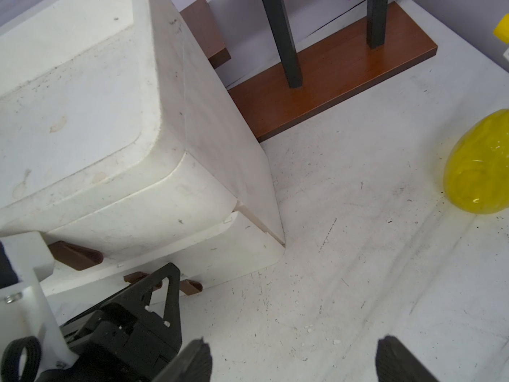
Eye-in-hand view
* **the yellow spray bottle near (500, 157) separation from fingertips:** 27.2 cm
